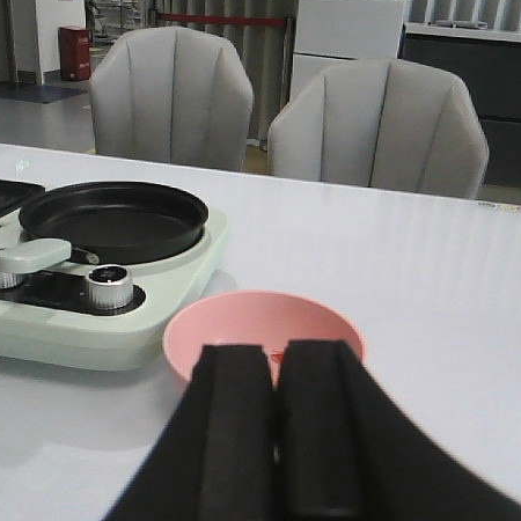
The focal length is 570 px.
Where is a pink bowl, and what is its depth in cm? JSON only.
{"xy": [263, 334], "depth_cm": 42.7}
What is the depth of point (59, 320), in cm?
37.7
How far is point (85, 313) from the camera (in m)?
0.39
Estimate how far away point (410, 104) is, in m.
1.28
